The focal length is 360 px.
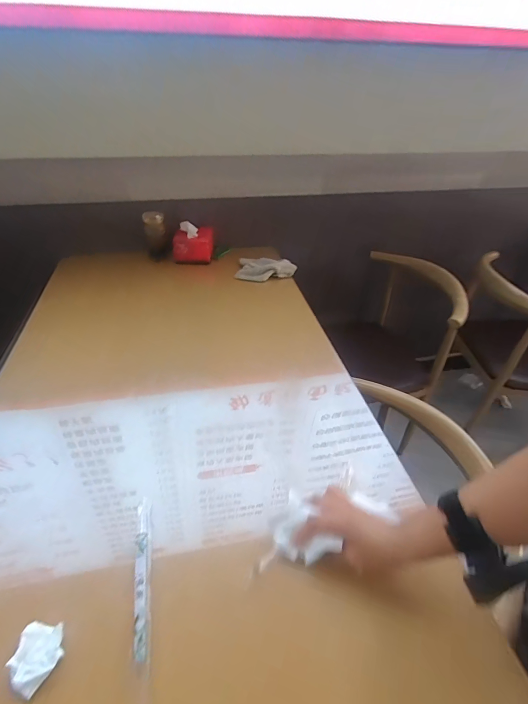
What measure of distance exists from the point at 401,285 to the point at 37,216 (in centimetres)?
128.7

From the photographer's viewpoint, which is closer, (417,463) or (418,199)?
(418,199)

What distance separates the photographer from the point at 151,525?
187.4 centimetres

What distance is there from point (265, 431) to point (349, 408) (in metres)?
0.432

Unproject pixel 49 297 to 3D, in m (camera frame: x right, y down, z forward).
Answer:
(-0.648, -0.165, 1.076)

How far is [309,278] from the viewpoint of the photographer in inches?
56.02

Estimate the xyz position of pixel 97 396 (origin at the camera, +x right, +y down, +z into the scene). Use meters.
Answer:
(-0.646, 0.171, 1.394)

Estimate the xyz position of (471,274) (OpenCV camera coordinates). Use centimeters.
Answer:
(79.1, -29.4, 137.0)

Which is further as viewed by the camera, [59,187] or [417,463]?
[417,463]

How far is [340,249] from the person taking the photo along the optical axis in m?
1.340

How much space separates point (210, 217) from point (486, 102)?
0.886 meters

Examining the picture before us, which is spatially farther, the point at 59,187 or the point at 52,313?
the point at 52,313

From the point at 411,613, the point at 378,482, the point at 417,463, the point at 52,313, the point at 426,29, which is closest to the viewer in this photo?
the point at 411,613

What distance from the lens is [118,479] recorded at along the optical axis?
171.4 centimetres

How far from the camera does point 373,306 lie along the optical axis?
1.517 meters

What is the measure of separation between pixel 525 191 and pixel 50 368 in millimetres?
1769

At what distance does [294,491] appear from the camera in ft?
6.487

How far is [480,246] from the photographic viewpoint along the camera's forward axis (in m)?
1.377

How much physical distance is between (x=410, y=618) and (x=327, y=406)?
1344 mm

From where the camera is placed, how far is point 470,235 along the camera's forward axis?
1347 millimetres

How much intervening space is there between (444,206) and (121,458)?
164.8cm

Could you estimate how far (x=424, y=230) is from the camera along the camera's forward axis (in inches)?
51.92

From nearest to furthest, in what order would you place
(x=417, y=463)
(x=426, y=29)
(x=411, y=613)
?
(x=411, y=613), (x=426, y=29), (x=417, y=463)
